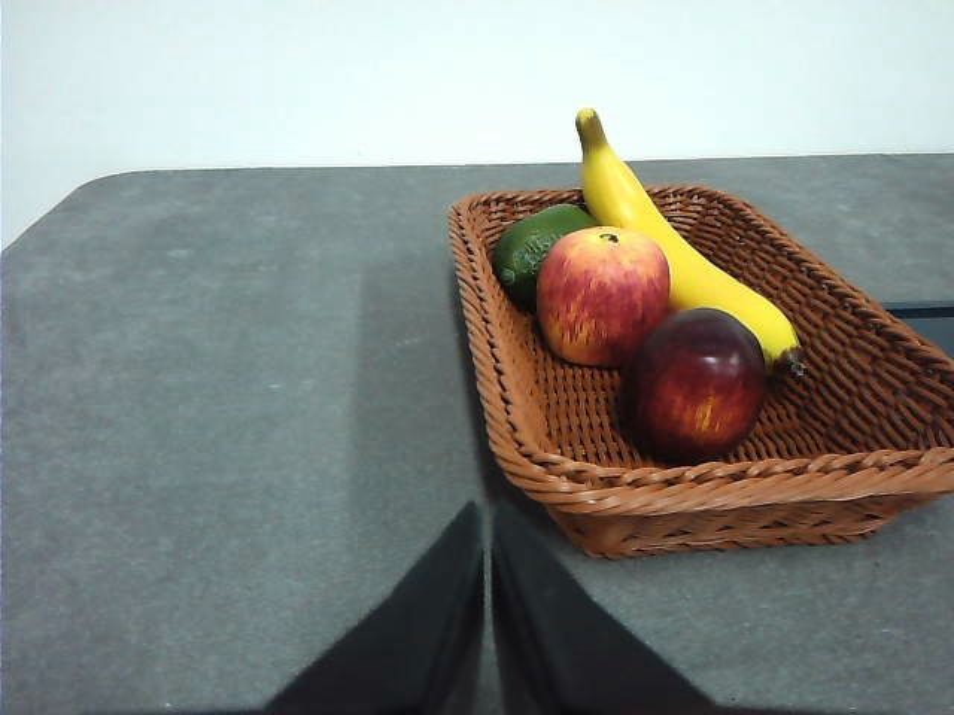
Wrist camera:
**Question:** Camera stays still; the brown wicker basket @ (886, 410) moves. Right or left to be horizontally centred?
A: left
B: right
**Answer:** A

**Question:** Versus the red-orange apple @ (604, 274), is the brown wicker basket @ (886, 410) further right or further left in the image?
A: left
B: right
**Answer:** B

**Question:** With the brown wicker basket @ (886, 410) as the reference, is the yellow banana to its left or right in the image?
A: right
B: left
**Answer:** B

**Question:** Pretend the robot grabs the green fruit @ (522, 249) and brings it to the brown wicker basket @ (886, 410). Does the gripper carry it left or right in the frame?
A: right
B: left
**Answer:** A

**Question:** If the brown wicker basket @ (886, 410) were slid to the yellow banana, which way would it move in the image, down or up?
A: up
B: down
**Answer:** A

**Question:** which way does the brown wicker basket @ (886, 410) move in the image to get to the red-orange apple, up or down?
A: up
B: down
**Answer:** A

